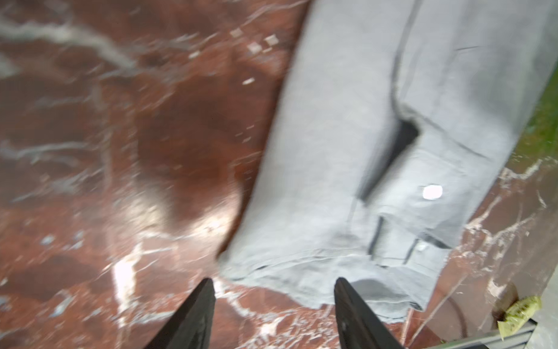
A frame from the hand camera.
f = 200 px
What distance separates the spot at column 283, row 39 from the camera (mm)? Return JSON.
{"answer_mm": 120}
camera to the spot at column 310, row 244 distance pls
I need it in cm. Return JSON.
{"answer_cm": 15.7}
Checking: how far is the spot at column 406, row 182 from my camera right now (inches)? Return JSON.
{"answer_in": 5.9}
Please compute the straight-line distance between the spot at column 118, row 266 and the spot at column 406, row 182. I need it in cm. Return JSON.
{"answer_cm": 19.6}
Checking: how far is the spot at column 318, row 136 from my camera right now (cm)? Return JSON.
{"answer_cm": 13.6}
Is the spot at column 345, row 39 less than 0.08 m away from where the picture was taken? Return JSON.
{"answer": false}
